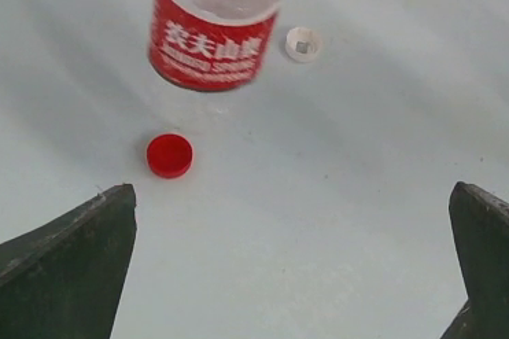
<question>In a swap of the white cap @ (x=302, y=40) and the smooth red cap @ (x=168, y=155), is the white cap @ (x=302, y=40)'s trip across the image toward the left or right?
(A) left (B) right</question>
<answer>A</answer>
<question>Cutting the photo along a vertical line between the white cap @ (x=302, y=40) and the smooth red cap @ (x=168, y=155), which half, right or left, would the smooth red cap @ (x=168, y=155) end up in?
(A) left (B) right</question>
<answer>A</answer>
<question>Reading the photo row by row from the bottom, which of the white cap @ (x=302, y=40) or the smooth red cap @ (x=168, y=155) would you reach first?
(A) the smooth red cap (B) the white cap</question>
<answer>A</answer>
